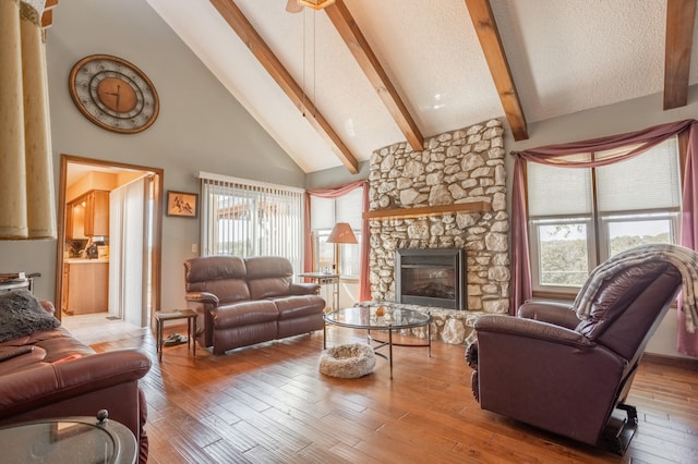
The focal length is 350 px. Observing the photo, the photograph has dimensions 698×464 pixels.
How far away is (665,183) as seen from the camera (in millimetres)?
3422

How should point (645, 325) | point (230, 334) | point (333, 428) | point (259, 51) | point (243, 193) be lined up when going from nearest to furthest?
point (645, 325) < point (333, 428) < point (230, 334) < point (259, 51) < point (243, 193)

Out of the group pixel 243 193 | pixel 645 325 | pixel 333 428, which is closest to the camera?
pixel 645 325

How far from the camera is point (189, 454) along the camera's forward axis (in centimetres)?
196

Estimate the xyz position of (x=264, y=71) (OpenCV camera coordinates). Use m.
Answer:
(-1.22, -2.33, 5.07)

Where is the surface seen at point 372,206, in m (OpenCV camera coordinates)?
(0.37, -0.40, 5.47)

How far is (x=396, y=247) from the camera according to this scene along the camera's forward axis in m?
5.16

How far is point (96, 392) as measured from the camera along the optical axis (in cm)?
147

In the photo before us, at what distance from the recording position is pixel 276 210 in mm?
6207

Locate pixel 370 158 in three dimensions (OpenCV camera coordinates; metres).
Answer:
(0.34, -1.19, 5.67)

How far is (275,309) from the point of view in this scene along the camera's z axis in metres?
3.99

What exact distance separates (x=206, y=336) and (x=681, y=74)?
511cm

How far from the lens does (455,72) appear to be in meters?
3.95

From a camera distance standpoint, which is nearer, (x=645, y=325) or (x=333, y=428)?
(x=645, y=325)

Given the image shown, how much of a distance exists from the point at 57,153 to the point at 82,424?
4050 mm

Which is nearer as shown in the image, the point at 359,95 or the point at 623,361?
the point at 623,361

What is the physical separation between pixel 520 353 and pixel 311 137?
15.6 ft

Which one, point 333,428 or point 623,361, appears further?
point 333,428

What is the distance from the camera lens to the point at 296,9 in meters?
2.97

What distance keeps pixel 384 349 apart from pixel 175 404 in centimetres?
215

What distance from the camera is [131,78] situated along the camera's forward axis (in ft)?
15.1

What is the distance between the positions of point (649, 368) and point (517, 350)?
219cm

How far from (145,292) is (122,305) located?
1.15m
